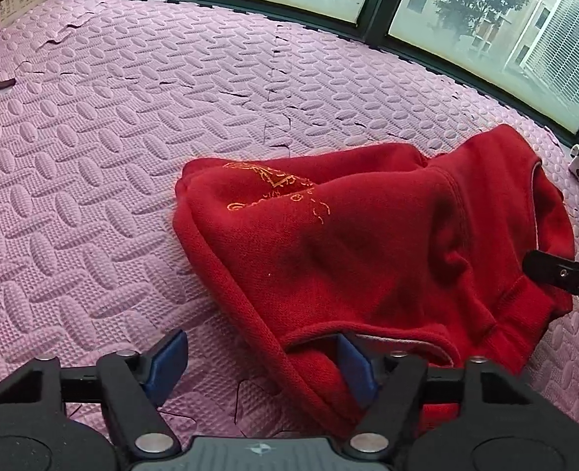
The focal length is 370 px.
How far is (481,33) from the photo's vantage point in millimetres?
561

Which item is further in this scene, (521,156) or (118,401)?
(521,156)

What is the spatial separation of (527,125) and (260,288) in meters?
0.69

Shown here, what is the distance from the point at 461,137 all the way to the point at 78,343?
462 mm

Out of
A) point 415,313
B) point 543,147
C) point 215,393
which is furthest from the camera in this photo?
point 543,147

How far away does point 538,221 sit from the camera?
22.8cm

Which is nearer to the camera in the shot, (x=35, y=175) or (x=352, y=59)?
(x=35, y=175)

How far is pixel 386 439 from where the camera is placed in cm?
6.0

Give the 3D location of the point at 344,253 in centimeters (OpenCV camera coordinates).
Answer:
(2.6, 0.9, 17.5)

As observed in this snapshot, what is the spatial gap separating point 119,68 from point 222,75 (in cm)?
11.0

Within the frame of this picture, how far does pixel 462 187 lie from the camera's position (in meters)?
0.23

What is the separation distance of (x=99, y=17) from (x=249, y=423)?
53.0 cm

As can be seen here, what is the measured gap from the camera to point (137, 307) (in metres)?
0.18

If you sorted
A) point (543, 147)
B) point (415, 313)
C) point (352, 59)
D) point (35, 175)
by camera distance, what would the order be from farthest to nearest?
point (543, 147) > point (352, 59) > point (35, 175) > point (415, 313)

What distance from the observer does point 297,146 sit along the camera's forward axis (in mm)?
308

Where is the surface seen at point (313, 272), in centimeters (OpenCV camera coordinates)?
(1.1, 1.7, 16.6)

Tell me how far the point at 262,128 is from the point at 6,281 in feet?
0.77

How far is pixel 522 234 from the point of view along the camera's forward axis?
0.21m

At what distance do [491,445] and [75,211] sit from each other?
0.783 feet

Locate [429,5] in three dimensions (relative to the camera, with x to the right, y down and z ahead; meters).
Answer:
(0.259, -0.414, 0.533)

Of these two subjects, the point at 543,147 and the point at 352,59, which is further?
the point at 543,147

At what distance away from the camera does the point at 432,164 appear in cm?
23.9

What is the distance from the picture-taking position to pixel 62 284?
0.17 meters
